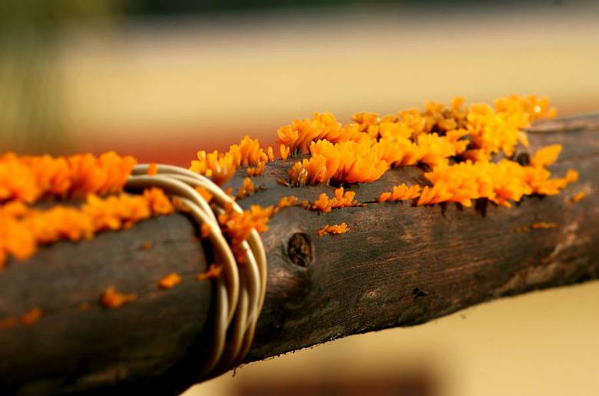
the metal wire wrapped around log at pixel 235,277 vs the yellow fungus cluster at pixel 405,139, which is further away I think the yellow fungus cluster.
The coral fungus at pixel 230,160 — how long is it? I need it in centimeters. I'd guess 3.4 cm.
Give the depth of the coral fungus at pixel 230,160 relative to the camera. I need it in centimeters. The coral fungus at pixel 230,160 sits about 51.8 cm away.
